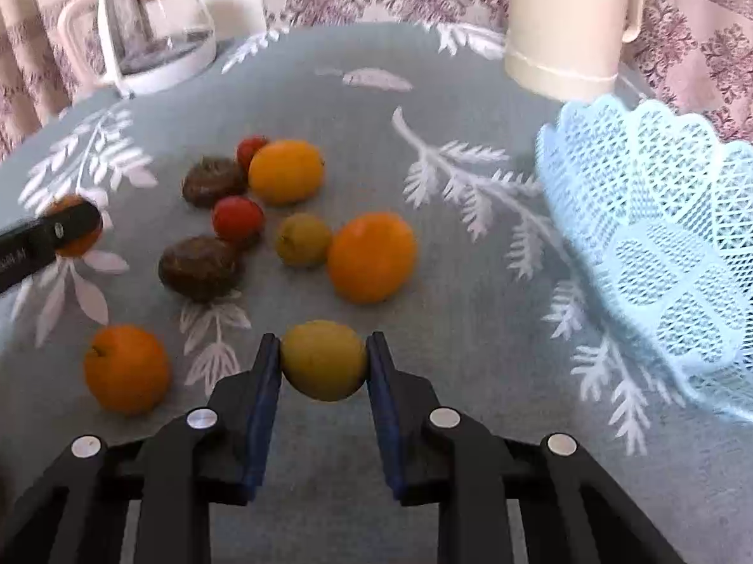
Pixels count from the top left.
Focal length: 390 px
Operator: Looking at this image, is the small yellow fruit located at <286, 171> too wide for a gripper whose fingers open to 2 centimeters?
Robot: yes
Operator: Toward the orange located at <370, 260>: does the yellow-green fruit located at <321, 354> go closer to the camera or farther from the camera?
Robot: farther
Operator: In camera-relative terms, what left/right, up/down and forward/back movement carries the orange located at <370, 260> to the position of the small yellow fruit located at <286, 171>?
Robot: 4.1 centimeters left / 4.8 centimeters up / 5.7 centimeters forward
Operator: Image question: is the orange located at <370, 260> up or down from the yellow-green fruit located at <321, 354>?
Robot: up
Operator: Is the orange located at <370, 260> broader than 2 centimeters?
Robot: yes
